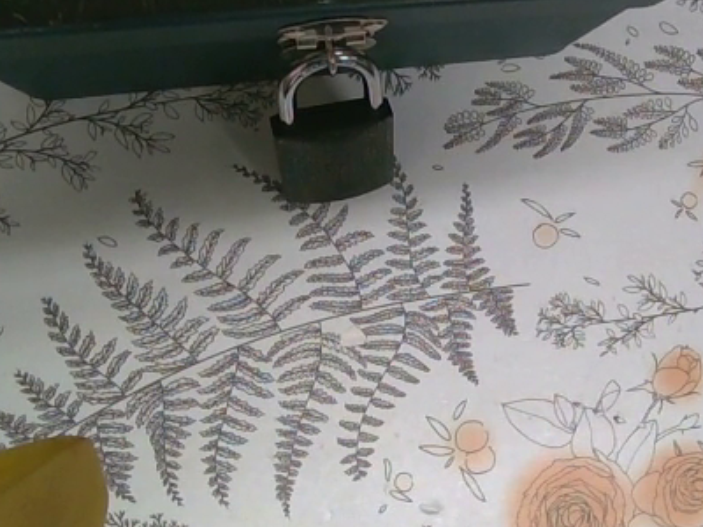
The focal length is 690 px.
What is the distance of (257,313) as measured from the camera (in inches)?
8.09

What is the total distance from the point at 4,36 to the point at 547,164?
151 mm

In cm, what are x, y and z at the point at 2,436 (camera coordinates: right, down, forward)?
(-9.4, 4.7, 20.2)

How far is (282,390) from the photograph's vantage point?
20.8 cm

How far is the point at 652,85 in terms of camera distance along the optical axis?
21.3 centimetres

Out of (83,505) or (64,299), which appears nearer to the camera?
(83,505)

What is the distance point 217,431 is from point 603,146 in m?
0.147

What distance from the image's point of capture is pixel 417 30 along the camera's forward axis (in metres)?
0.161

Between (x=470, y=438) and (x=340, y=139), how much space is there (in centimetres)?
10.2

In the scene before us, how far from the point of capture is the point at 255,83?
0.201m

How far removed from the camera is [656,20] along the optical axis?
0.211 meters

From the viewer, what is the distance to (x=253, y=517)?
8.23 inches

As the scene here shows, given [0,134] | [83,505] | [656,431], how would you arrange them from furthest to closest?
[656,431] > [0,134] > [83,505]

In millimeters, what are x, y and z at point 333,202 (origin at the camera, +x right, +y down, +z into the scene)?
(-5, -18, 206)

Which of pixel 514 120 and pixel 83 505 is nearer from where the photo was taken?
pixel 83 505

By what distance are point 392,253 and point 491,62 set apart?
6.7 cm

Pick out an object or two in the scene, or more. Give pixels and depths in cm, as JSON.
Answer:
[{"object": "padlock", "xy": [333, 146], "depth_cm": 17.8}]

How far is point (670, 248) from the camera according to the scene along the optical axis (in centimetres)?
21.6
